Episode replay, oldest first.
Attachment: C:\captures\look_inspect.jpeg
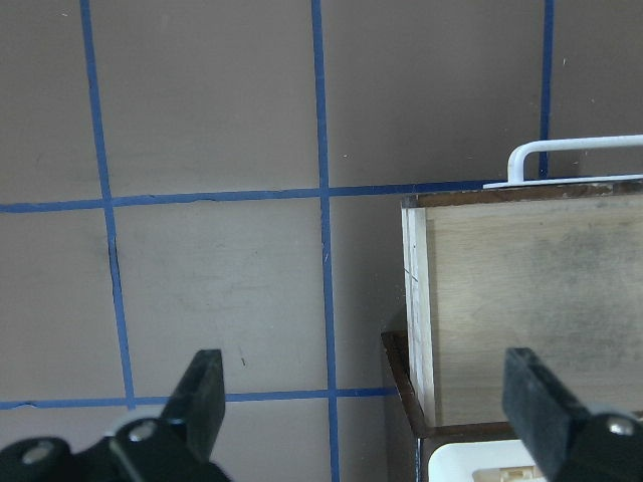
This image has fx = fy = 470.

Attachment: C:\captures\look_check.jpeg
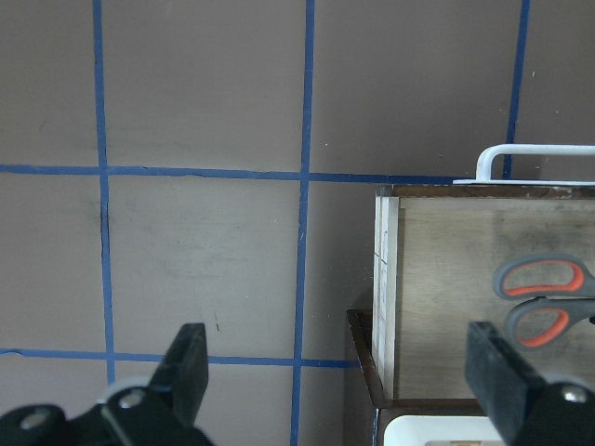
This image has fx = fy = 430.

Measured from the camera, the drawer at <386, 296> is 0.381 m away.
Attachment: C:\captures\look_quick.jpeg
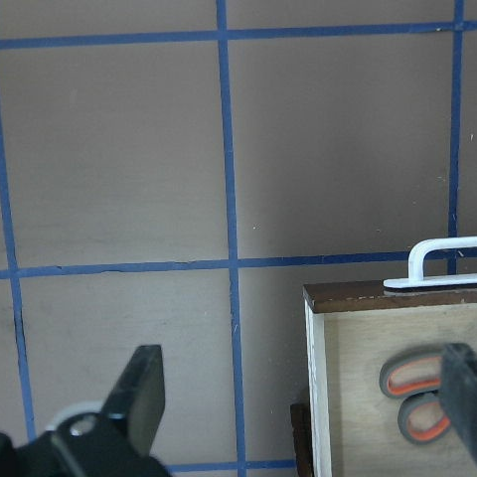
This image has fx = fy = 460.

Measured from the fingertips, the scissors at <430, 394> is 0.278 m away.
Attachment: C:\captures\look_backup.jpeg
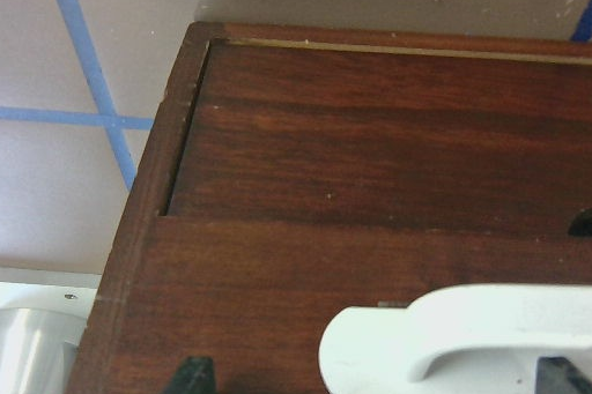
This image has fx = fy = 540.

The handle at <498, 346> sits 0.040 m from the gripper's fingertips.
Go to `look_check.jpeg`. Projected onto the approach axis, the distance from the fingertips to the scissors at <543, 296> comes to 0.243 m.
